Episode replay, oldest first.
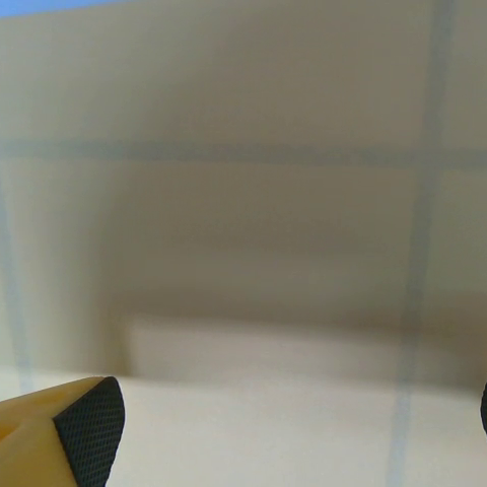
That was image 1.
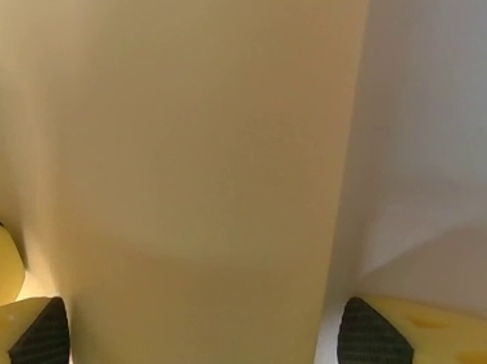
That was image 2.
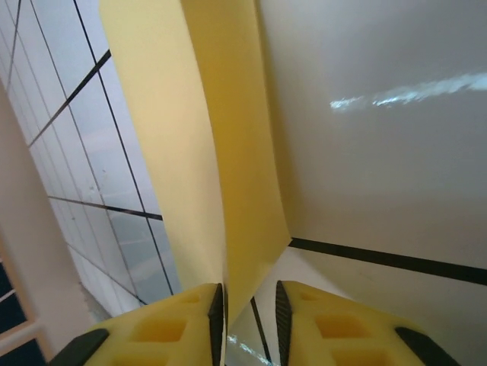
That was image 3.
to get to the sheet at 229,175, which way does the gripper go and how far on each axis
0.3 inches to the left, 1.4 inches up and 0.5 inches forward, relative to the hand.
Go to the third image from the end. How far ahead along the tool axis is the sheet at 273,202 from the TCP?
I'd say 0.7 inches.
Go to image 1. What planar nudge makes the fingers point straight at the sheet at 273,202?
Translate 0.3 inches to the left and 1.6 inches up.
